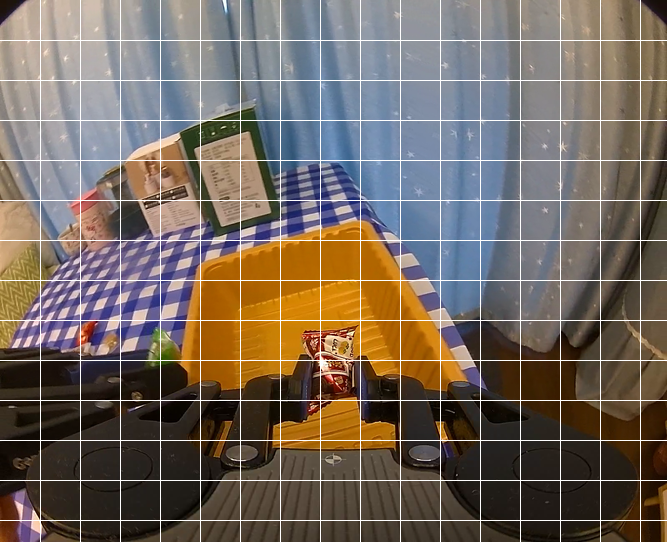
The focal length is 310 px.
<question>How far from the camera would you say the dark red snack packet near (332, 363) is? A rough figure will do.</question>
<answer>14cm</answer>
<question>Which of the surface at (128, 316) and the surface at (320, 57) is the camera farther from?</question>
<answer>The surface at (320, 57)</answer>
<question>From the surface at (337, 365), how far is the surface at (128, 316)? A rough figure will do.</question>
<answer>41cm</answer>
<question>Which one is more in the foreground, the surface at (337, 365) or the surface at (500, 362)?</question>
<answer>The surface at (337, 365)</answer>
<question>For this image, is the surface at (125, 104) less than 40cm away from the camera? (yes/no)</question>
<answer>No</answer>
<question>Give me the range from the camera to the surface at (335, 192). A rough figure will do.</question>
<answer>59cm</answer>
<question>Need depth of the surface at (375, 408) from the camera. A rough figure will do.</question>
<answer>9cm</answer>
